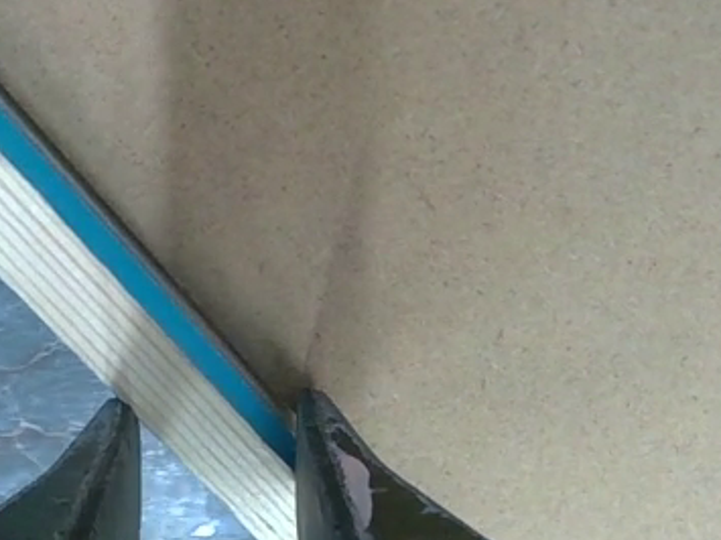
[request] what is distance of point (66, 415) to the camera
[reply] about 0.162 m
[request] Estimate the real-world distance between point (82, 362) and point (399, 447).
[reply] about 0.061 m
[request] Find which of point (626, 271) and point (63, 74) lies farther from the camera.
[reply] point (626, 271)
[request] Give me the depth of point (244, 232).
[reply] about 0.145 m
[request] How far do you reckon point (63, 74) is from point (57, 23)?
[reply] about 0.008 m
